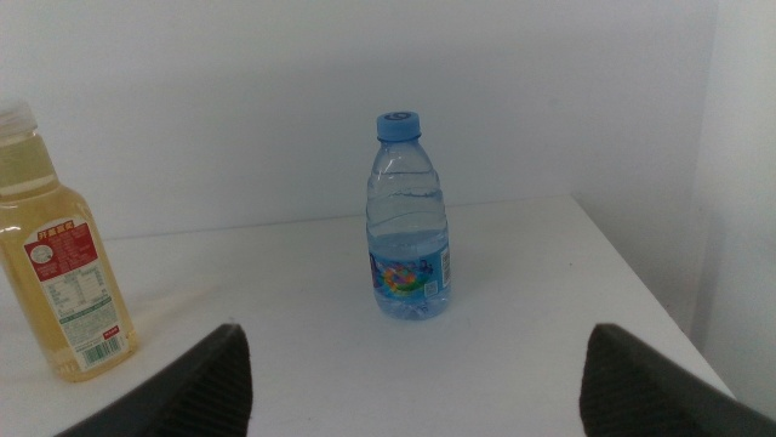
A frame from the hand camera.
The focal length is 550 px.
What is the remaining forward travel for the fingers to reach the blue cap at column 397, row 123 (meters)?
Roughly 0.289 m ahead of the tips.

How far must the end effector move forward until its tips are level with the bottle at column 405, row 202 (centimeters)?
Around 28.5 cm forward.

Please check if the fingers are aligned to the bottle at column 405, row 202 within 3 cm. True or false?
False

